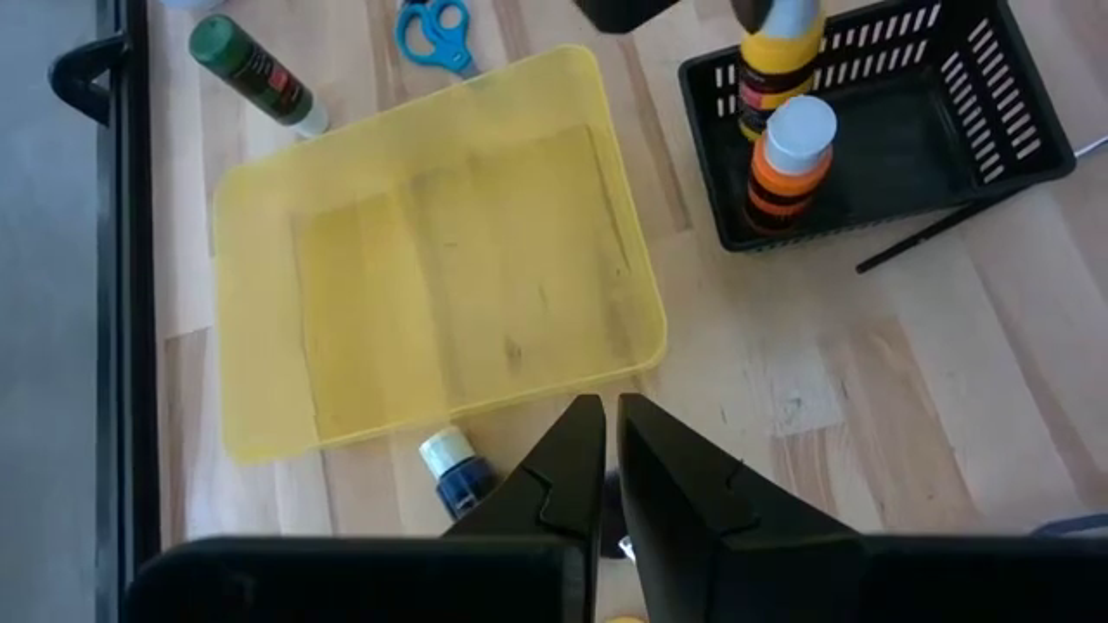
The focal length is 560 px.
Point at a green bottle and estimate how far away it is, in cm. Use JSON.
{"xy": [225, 49], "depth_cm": 33.5}
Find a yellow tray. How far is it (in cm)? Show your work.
Location: (437, 277)
Edge pixels: (219, 311), (632, 201)
Apparent size = √((632 − 219)² + (311 − 201)²) = 427 px
Physical size ≈ 26.4 cm
Distance = focal length × physical size / apparent size = 560 × 26.4 / 427 = 34.6 cm
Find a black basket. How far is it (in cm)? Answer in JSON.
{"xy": [953, 137], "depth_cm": 30.7}
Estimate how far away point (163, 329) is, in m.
0.426
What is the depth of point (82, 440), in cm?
159.4
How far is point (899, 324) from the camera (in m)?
0.297
